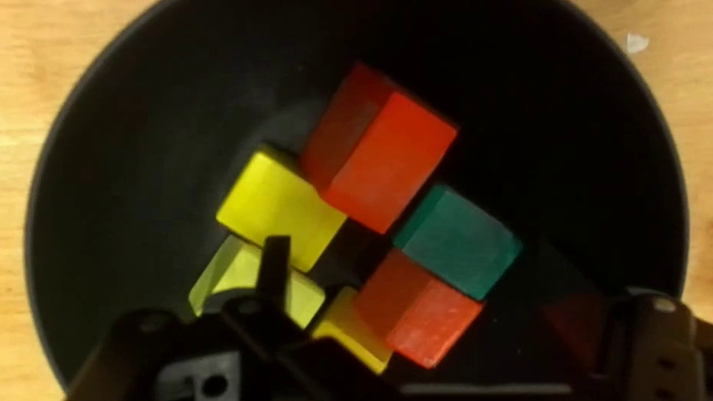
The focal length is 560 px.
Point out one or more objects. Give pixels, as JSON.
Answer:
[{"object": "black bowl", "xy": [120, 130]}]

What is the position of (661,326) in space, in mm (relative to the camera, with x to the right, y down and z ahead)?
(60, 25, 114)

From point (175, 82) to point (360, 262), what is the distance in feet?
0.314

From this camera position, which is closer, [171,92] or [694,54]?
[171,92]

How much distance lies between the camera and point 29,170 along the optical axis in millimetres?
197

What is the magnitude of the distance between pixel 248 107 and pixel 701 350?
14.1cm

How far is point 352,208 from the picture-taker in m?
0.173

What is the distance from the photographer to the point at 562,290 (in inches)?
6.08

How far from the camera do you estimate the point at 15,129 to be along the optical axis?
0.192 metres

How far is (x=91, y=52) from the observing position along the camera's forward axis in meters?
0.187

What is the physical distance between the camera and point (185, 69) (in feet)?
0.508

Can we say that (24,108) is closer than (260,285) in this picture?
No

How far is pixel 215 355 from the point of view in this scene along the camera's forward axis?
0.109 m

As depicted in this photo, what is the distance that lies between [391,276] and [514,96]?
0.070 metres

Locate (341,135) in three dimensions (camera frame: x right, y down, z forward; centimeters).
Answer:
(-0.5, -2.0, 17.6)

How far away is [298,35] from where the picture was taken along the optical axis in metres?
0.169

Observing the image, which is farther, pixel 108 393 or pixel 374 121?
pixel 374 121

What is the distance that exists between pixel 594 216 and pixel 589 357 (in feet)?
0.158
